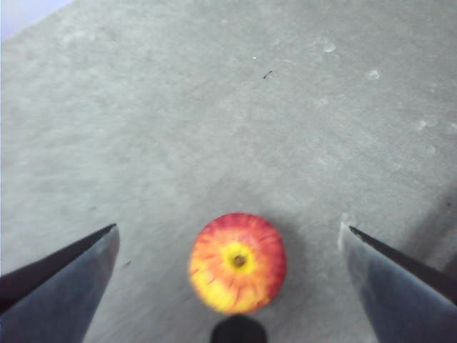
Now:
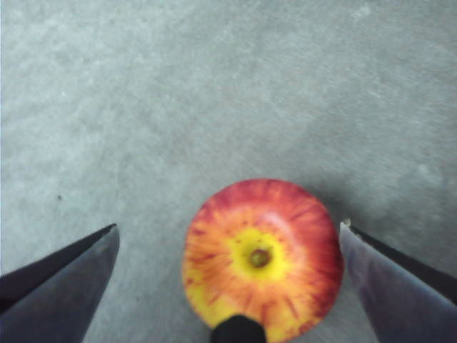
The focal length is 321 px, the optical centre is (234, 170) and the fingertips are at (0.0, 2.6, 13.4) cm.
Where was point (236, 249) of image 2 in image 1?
[226, 254]
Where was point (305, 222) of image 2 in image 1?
[267, 242]
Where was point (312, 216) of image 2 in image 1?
[272, 239]
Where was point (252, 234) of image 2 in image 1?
[236, 246]
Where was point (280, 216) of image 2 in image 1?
[254, 237]
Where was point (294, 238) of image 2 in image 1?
[260, 251]
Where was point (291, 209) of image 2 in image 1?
[260, 234]
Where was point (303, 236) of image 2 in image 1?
[266, 250]
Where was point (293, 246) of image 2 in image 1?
[259, 255]
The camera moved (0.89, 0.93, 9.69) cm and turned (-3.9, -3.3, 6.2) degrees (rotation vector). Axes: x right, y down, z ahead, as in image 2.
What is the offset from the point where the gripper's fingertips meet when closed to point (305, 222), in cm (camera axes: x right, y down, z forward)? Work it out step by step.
Same point in image 1: (267, 242)
Lens distortion: small, but there's too little parallax to triangulate reliably
Depth by eye ~ 12.8 cm
Right of the camera = (x - centre x) * depth / focal length = (305 - 234) * 12.8 / 321 = 2.8 cm
Down from the camera = (y - centre y) * depth / focal length = (222 - 170) * 12.8 / 321 = 2.1 cm
Offset = (right, down, depth) - fingertips = (2.8, 2.1, 12.8) - (0.0, 2.6, 13.4) = (2.8, -0.5, -0.6) cm
Between the fingers? maybe
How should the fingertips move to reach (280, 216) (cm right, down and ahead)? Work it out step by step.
Same point in image 1: (254, 237)
Lens distortion: small
Corrected for the turn = (254, 237) rotated by (3.9, 3.3, -6.2) degrees = (278, 211)
Disparity in y = 211 - 216 = -5 px, too small to triangulate
Depth by eye ~ 12.9 cm
Right of the camera = (x - centre x) * depth / focal length = (280 - 234) * 12.9 / 321 = 1.8 cm
Down from the camera = (y - centre y) * depth / focal length = (216 - 170) * 12.9 / 321 = 1.8 cm
Offset = (right, down, depth) - fingertips = (1.8, 1.8, 12.9) - (0.0, 2.6, 13.4) = (1.8, -0.8, -0.5) cm
Between the fingers? yes
